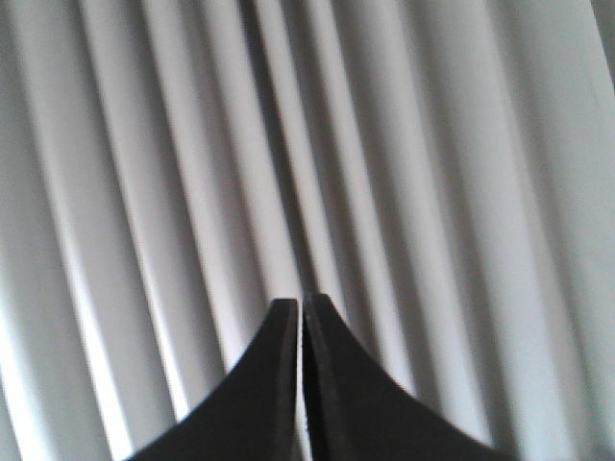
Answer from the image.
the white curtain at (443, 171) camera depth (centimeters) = 76
